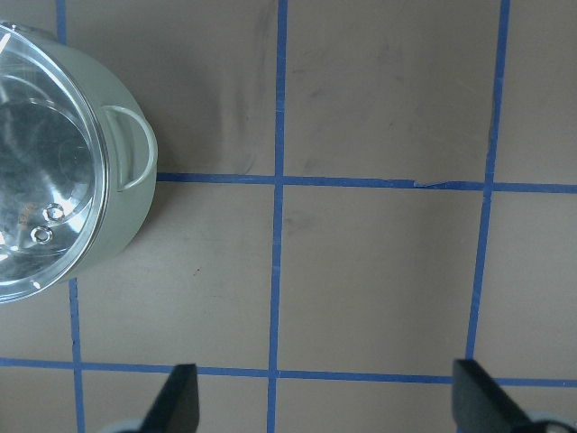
[request] The gripper must shift which way to line up with the pot near column 78, row 142, left or right?
[reply] left
[request] How far past the fingertips, in the pointing direction, is the lid near column 52, row 171, in inches?
[reply] 11.1
[request] What's the forward offset of the pot near column 78, row 142 from the fingertips along the tool axis, in inches?
[reply] 11.0
[request] camera view, up or down, to get the fingers pointed at the lid near column 52, row 171
[reply] up
[request] Find the left/right offset of the lid near column 52, row 171 relative to the tips of the gripper. Report lengths in inches. Use signs: + is right.
[reply] -10.3
